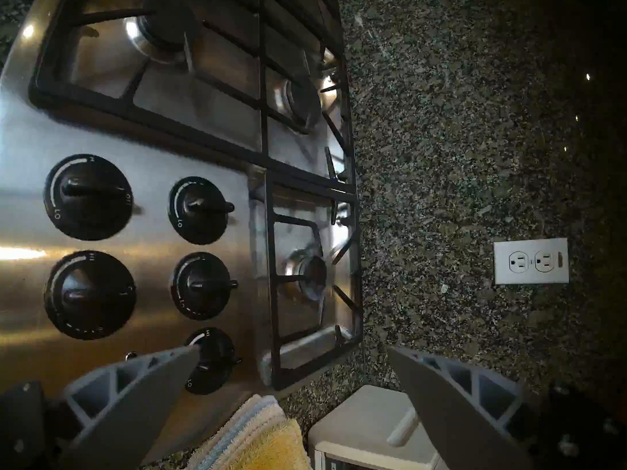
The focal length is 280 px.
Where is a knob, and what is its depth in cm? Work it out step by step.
Position in the image: (90, 195)
Edge pixels: (44, 187), (132, 208)
Apparent span = sqrt((132 - 44)^2 + (208 - 187)^2) = 90 px
Physical span: about 6.8 cm
Depth = focal length * physical span / apparent span = 280 * 6.8 / 90 = 21.2 cm
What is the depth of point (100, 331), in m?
0.203
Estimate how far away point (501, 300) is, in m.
0.424
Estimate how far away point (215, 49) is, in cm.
28.0
